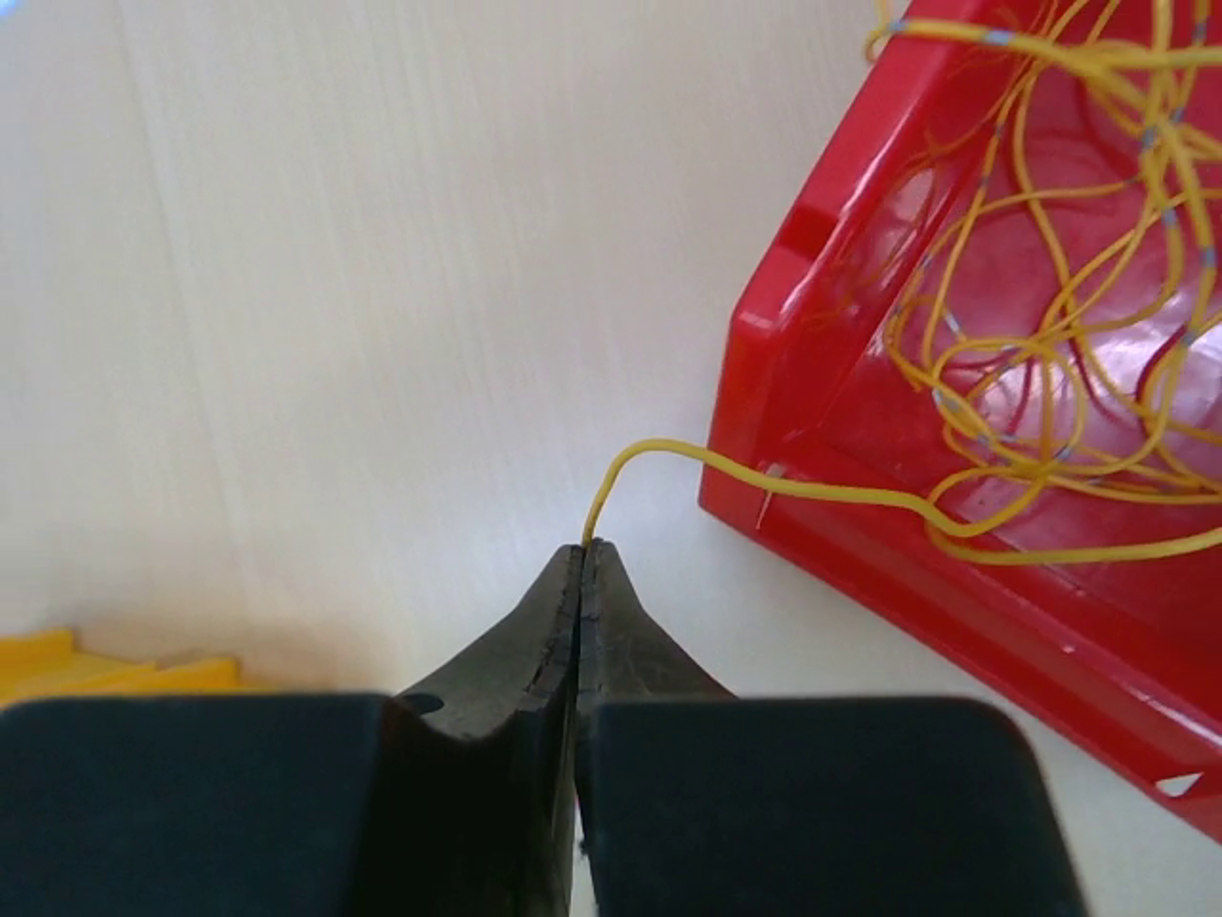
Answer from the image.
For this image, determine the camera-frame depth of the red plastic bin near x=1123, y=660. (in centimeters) 13 cm.
